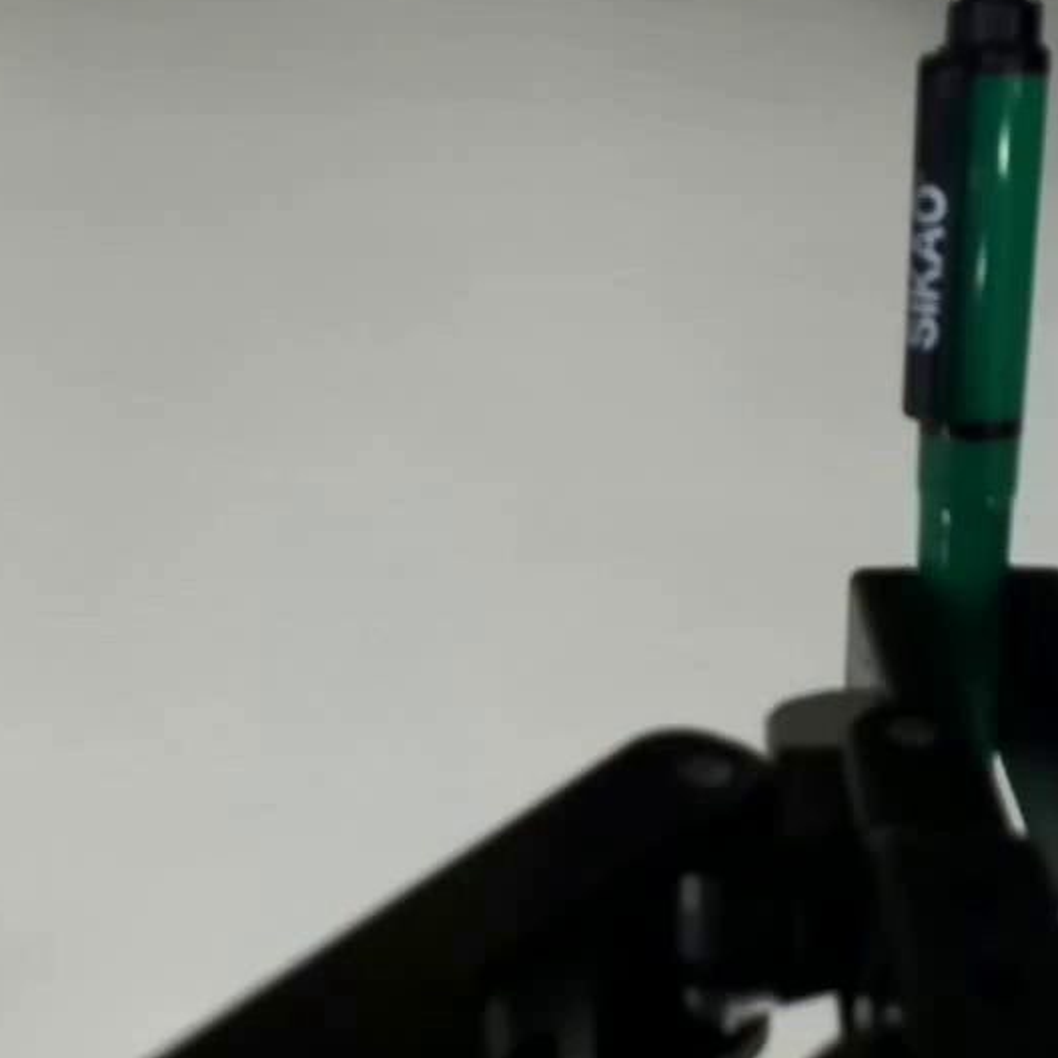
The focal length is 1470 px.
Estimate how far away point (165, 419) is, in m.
0.474
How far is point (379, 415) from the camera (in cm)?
48.4
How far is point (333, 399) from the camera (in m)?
0.481
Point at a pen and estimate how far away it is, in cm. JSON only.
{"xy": [976, 281], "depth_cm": 14.5}
